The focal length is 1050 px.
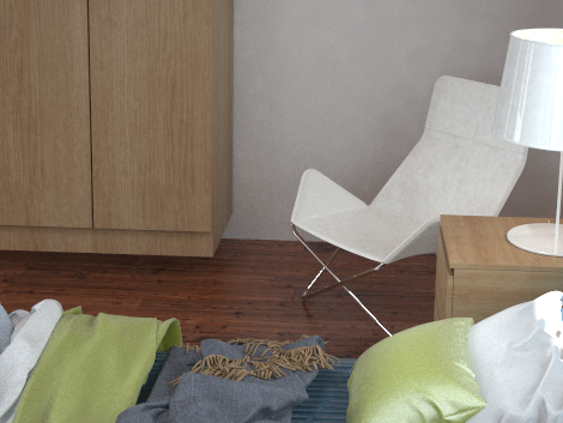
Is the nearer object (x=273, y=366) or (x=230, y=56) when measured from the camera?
(x=273, y=366)

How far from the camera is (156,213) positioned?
154 inches

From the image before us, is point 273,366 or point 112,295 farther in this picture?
point 112,295

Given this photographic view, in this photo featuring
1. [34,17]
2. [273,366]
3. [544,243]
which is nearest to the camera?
[273,366]

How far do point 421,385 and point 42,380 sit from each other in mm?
856

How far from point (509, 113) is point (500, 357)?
0.80 m

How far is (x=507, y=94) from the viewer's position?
2783 millimetres

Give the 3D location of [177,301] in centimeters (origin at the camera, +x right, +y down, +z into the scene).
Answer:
(-37, 32, 388)

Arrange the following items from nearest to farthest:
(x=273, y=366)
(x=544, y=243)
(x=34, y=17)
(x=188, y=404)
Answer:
(x=188, y=404) → (x=273, y=366) → (x=544, y=243) → (x=34, y=17)

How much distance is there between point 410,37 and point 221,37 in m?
0.82

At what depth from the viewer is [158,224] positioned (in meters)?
3.93

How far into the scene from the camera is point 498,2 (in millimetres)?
4151

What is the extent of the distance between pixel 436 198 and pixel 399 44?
0.75m

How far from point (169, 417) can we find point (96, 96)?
1.88 m

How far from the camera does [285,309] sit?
12.5 ft

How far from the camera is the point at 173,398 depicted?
2.24 m

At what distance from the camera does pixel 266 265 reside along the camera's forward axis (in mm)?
4240

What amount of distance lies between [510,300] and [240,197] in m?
1.89

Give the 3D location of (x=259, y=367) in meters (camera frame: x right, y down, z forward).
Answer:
(-0.05, 0.36, 2.50)

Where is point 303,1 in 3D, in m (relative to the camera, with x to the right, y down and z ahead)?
(0.09, -0.86, 4.22)

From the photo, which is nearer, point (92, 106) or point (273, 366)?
point (273, 366)

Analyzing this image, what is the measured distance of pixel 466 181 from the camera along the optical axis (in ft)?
12.4

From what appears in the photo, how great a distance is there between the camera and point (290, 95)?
14.3 ft
